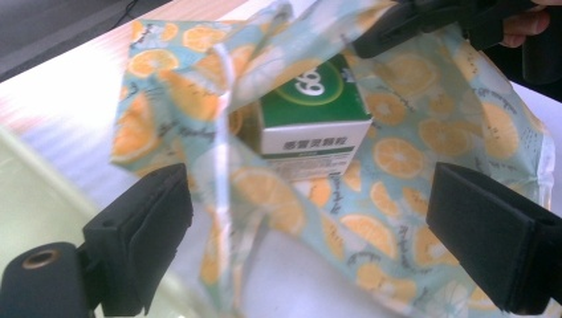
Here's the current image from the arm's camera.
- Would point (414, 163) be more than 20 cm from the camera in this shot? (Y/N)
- Y
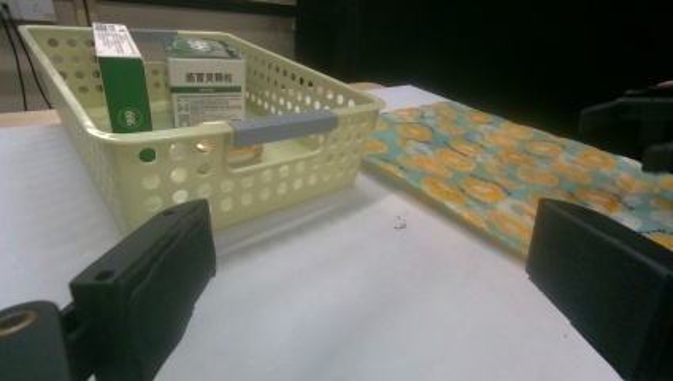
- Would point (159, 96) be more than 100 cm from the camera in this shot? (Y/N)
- N
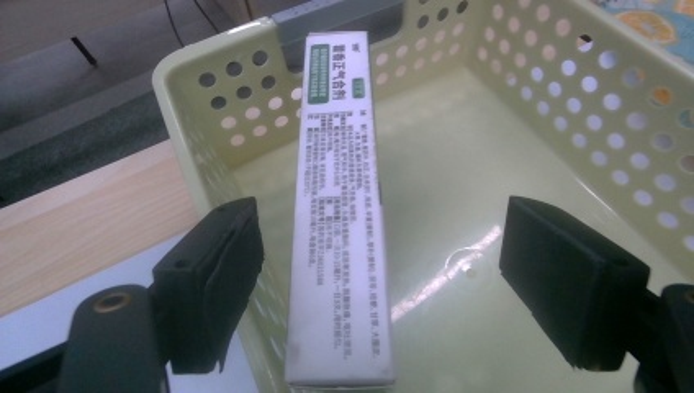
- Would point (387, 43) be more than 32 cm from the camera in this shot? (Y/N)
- N
